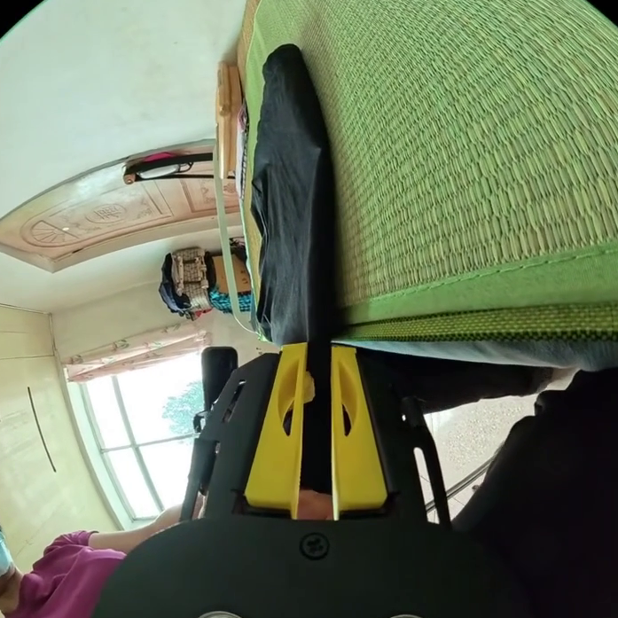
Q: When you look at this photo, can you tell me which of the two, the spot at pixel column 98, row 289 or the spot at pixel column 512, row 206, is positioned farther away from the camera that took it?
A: the spot at pixel column 98, row 289
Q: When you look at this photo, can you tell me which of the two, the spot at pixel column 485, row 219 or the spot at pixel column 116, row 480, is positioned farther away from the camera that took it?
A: the spot at pixel column 116, row 480
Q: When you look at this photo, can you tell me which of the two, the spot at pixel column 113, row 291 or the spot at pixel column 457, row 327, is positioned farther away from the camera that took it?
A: the spot at pixel column 113, row 291
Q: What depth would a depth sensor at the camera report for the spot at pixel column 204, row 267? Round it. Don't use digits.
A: two hundred twenty-seven centimetres
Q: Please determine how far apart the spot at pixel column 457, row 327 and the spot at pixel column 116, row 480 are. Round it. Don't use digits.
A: four hundred eighty-six centimetres
